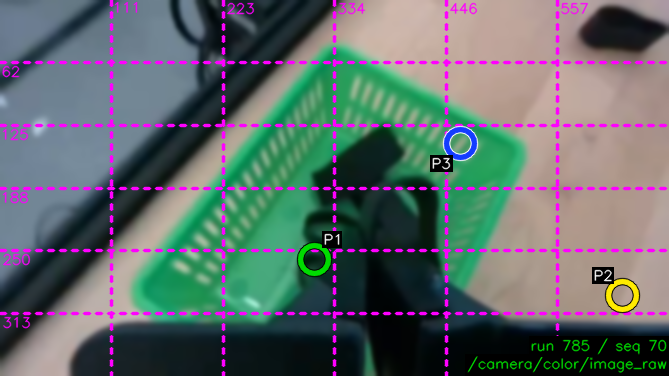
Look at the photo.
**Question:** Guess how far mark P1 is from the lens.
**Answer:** about 194 mm

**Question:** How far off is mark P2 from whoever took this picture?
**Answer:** about 203 mm

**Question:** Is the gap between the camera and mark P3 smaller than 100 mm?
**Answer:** no

